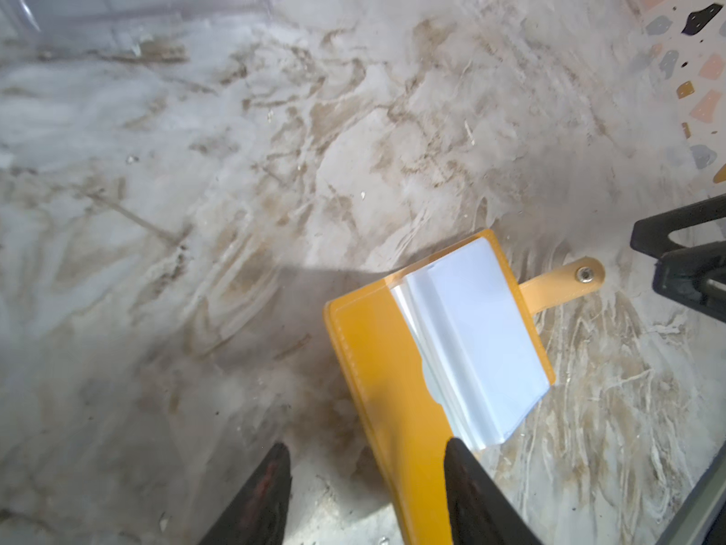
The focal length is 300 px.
How far is the spot at pixel <101, 55> from where the picture was taken in inches? 5 inches.
Of the spot at pixel <654, 96> and the spot at pixel <447, 103>, which one is farther from the camera? The spot at pixel <654, 96>.
Pick the nearer of the spot at pixel <519, 400> and the spot at pixel <541, 343>. The spot at pixel <519, 400>.
